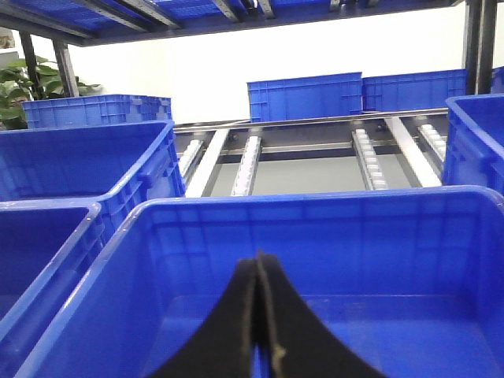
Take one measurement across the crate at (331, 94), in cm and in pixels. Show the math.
Real span ≈ 37.7 cm
Edges: (250, 102), (360, 93)
Apparent span = sqrt((360 - 250)^2 + (102 - 93)^2) = 110 px
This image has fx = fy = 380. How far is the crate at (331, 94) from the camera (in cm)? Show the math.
Distance = focal length * real span / apparent span = 380 * 37.7 / 110 = 130.2 cm
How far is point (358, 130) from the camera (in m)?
1.014
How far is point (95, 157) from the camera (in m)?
0.812
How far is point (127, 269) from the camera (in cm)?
43.1
